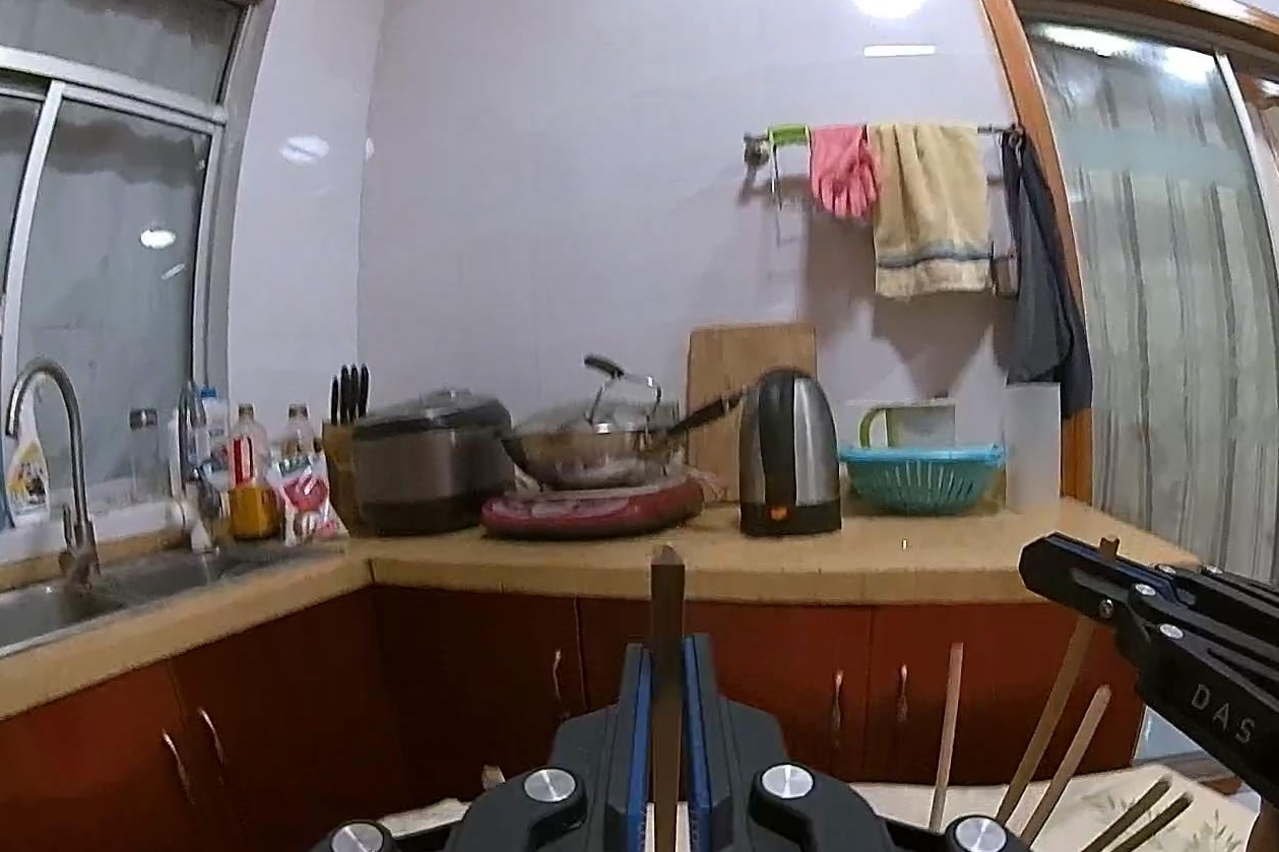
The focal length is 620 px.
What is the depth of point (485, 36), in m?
1.32
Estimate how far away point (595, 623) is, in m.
0.78
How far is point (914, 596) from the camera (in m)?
0.64
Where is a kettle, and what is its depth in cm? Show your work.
Location: (787, 424)
Opposite edges: (739, 452), (837, 450)
Size in the image = √((837 - 739)² + (452 - 450)²) = 98 px
Physical size ≈ 13.9 cm
Distance from the camera = focal length · physical size / size in the image = 620 · 13.9 / 98 = 87.9 cm
